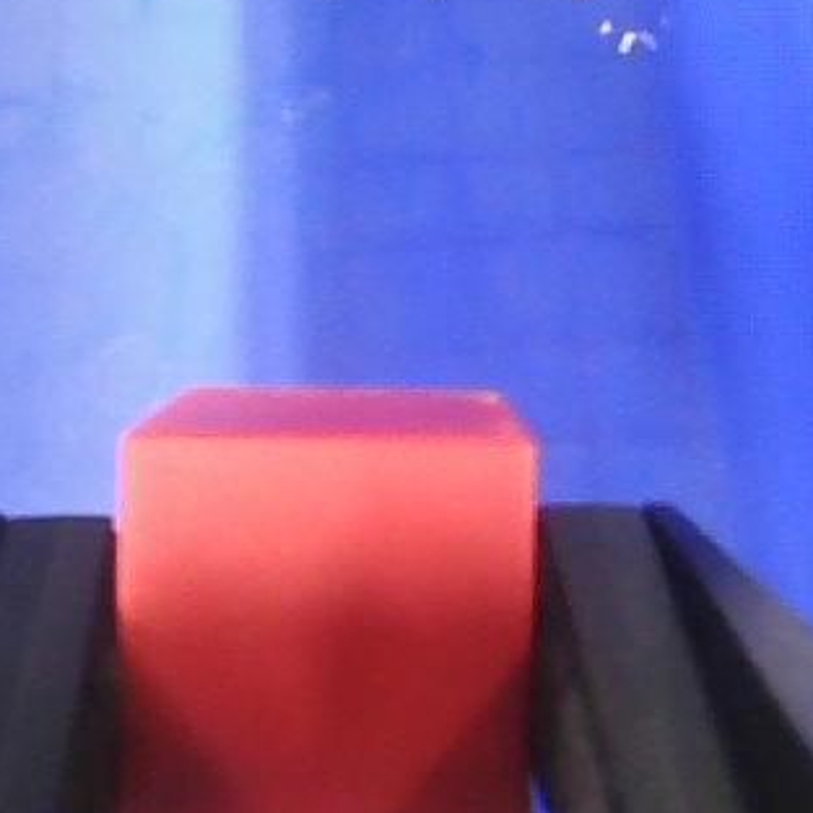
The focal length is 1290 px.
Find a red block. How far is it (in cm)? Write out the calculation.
Pixel: (325, 564)
Endpoints: (118, 614), (531, 623)
Size in the image = √((531 - 118)² + (623 - 614)²) = 413 px
Real size ≈ 3.3 cm
Distance = focal length × real size / size in the image = 1290 × 3.3 / 413 = 10.3 cm
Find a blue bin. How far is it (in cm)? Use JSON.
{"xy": [6, 58], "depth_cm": 42.0}
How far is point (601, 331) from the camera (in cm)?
35.8
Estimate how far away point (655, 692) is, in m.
0.089
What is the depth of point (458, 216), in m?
0.379
